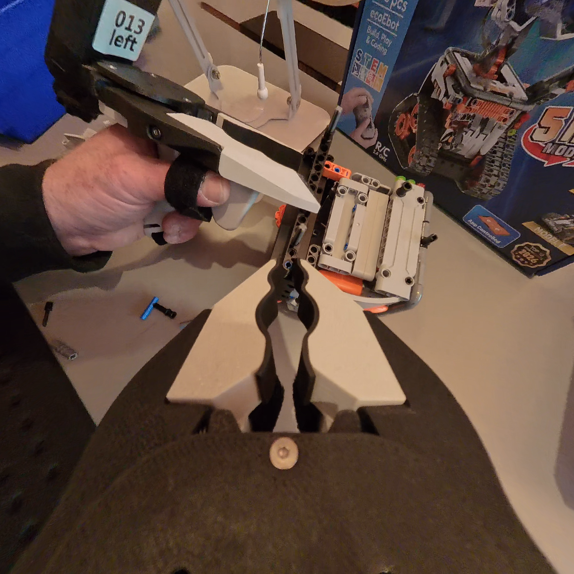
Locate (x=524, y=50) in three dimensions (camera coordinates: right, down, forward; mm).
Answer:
(179, -178, 182)

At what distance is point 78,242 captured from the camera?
0.18 metres

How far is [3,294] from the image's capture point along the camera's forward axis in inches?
9.00

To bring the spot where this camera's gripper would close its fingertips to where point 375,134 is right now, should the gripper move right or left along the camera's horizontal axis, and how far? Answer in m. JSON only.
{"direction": "right", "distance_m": 0.115}

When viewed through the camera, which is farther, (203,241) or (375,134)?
(375,134)

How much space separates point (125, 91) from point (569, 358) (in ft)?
1.38

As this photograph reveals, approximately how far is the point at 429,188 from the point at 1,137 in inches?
22.20

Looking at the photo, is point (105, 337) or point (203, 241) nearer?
point (105, 337)

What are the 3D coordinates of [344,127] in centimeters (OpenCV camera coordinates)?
(8.2, -22.7, 34.3)

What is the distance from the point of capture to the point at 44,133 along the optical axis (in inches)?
13.00

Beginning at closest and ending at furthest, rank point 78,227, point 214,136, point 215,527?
point 215,527 < point 214,136 < point 78,227

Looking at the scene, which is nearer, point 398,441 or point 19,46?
point 398,441

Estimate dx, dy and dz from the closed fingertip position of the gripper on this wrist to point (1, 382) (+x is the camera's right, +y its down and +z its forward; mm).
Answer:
(-226, 91, 38)

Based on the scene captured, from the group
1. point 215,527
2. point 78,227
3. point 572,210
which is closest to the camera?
point 215,527

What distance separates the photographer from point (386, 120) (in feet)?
0.95

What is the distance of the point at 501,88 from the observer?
7.95 inches

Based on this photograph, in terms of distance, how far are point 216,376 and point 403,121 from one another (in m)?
0.34

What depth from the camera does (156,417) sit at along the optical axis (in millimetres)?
59

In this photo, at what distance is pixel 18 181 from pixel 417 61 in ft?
1.15

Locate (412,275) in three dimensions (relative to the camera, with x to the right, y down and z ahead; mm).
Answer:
(87, -8, 166)

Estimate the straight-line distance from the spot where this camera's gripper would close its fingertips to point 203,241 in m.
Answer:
0.16

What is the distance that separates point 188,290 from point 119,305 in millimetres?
68

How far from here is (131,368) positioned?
8.53 inches

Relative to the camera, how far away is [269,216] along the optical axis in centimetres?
28.9

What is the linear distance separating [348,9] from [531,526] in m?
2.11

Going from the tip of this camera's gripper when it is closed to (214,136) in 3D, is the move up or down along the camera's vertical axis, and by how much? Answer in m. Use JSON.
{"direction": "up", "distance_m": 0.073}

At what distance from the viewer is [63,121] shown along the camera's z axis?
1.119 ft
